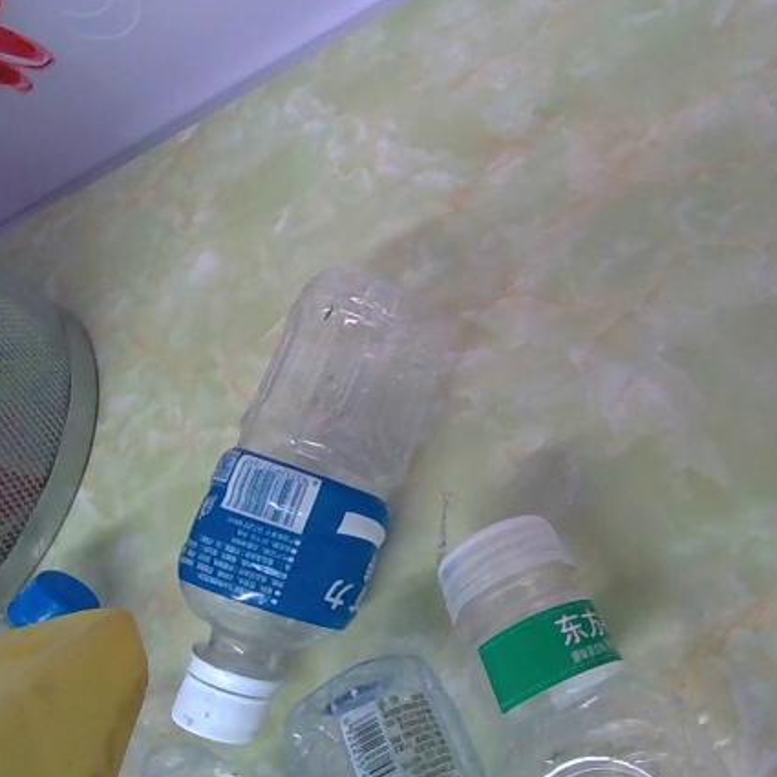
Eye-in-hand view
Mirror the photo across its vertical centre line. From the white-capped bottle near x=593, y=732, which way is the blue-labelled bottle near x=287, y=532 now, right or left?
a: right b: left
a: right

If fog creeps into the image from the bottom edge, which of the white-capped bottle near x=593, y=732 or the blue-labelled bottle near x=287, y=532 is swallowed first?
a: the blue-labelled bottle b: the white-capped bottle
b: the white-capped bottle

Which side of the blue-labelled bottle near x=287, y=532 would I tap, right or left as seen in the image, to move it farther from the white-capped bottle near x=593, y=732?
a: left b: right
b: right

